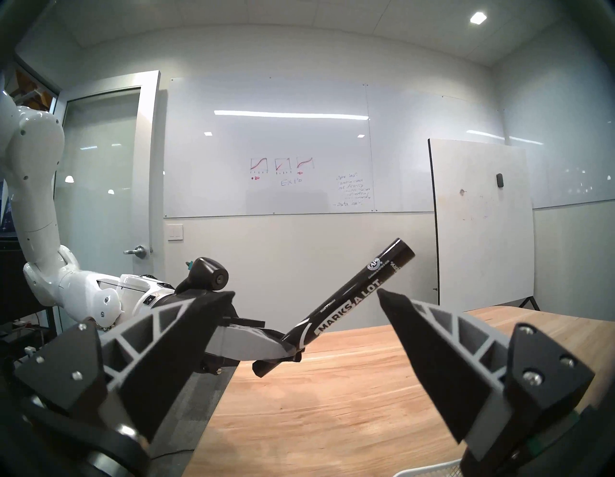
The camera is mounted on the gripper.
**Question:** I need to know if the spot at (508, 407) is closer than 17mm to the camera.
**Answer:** no

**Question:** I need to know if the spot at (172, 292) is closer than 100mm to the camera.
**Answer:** no

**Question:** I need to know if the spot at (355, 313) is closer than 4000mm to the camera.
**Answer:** yes

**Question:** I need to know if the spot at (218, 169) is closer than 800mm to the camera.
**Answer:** no

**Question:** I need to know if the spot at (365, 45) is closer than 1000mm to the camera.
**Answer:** no

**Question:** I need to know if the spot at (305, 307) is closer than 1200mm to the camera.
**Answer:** no

